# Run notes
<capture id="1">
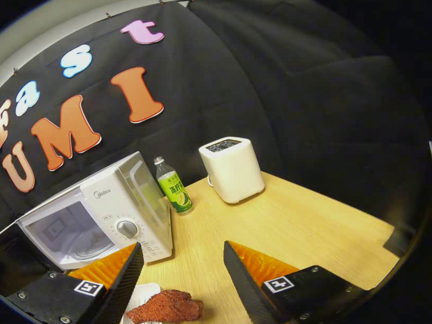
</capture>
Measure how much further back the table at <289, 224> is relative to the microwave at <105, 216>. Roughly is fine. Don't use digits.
five centimetres
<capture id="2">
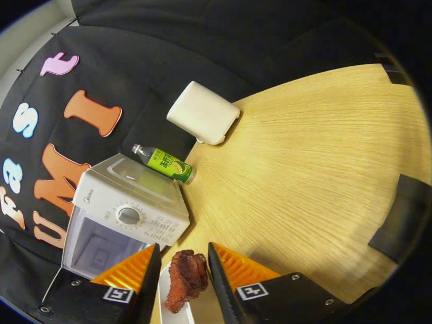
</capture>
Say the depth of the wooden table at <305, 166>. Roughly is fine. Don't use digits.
seventeen centimetres
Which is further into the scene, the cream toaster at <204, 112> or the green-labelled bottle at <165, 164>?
the green-labelled bottle
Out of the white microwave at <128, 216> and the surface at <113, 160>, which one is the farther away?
the surface at <113, 160>
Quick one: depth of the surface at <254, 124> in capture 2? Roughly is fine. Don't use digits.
thirty-four centimetres
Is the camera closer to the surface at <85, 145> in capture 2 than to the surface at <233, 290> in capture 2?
no
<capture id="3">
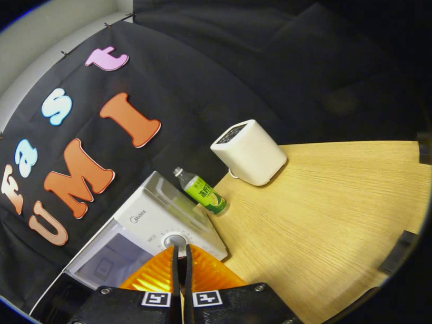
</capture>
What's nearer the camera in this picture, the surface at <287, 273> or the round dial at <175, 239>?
the surface at <287, 273>
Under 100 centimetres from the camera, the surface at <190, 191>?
yes
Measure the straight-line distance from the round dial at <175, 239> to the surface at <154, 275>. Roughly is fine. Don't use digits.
twenty centimetres
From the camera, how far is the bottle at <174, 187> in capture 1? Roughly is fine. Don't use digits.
forty-six centimetres
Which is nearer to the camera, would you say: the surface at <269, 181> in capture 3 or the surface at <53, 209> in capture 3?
the surface at <269, 181> in capture 3
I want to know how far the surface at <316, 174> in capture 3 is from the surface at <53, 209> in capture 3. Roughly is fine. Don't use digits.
one hundred eleven centimetres
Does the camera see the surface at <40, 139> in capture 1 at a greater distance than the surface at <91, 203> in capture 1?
yes
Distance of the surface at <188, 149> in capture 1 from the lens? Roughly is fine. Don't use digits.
seventy-three centimetres
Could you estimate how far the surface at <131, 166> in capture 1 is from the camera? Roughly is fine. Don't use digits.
thirty-five centimetres
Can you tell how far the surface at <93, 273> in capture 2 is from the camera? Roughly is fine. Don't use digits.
thirty-one centimetres
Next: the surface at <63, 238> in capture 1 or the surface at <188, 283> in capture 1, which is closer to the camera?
the surface at <188, 283> in capture 1
